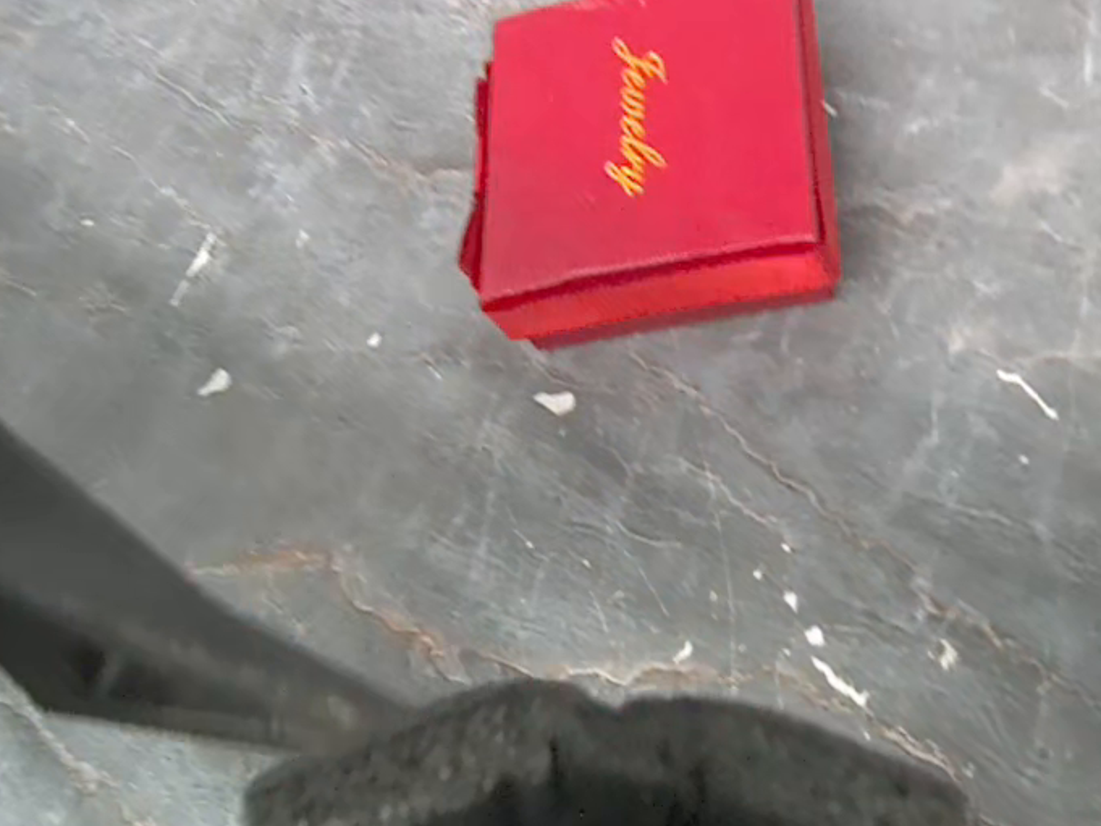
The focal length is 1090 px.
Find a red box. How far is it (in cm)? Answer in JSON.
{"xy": [650, 115], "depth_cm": 26.9}
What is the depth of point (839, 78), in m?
0.296
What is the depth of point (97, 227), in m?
0.386
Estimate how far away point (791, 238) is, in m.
0.242
